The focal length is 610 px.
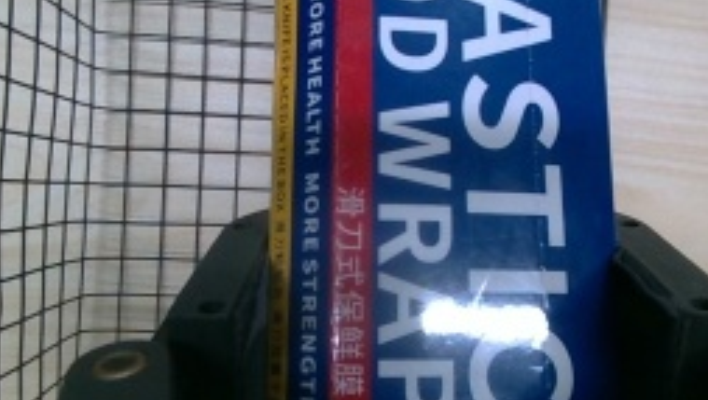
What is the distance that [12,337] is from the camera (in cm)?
21.6

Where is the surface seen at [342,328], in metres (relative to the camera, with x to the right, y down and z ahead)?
(-0.001, 0.016, 0.076)

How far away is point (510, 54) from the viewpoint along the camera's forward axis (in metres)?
0.086

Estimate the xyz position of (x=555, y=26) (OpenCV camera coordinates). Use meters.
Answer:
(0.029, -0.025, 0.088)

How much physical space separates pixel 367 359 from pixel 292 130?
3.3 centimetres

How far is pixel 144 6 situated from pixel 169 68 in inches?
0.90

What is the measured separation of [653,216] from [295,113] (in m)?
0.186

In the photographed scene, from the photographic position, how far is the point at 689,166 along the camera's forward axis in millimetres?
225

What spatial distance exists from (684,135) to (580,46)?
6.49 inches

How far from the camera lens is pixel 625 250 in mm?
84

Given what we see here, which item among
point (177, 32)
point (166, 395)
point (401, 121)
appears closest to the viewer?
point (166, 395)

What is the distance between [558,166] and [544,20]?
0.022 m

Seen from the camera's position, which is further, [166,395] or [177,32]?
[177,32]

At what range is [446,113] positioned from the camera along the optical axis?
0.083 metres

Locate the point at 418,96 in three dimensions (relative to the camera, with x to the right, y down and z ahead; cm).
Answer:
(0.9, -1.4, 8.4)

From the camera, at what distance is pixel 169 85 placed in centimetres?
21.8

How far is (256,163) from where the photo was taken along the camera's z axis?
0.220 metres

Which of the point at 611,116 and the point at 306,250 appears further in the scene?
the point at 611,116

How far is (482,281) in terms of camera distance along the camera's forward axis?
0.079m

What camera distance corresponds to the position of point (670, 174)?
225 mm

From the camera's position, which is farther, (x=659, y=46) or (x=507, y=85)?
(x=659, y=46)

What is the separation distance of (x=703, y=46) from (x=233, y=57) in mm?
174

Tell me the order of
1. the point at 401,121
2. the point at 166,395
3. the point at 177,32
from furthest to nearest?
1. the point at 177,32
2. the point at 401,121
3. the point at 166,395
